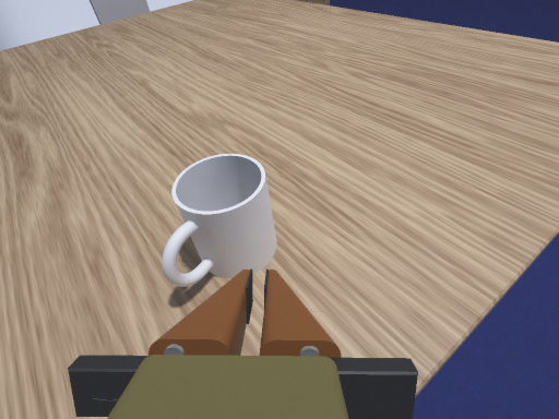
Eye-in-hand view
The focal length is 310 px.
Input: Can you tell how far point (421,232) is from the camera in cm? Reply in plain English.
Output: Relative to the camera, point (421,232) sits at a depth of 29 centimeters.
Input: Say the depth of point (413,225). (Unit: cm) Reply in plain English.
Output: In camera coordinates, point (413,225) has a depth of 29 centimeters.
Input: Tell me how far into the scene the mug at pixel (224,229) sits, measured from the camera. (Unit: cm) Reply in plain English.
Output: The z-distance from the camera to the mug at pixel (224,229) is 23 centimeters.
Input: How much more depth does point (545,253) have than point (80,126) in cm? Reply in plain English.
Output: The additional distance from the camera to point (545,253), beyond point (80,126), is 56 centimeters.
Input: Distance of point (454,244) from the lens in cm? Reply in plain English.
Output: Point (454,244) appears at a camera distance of 27 centimeters.
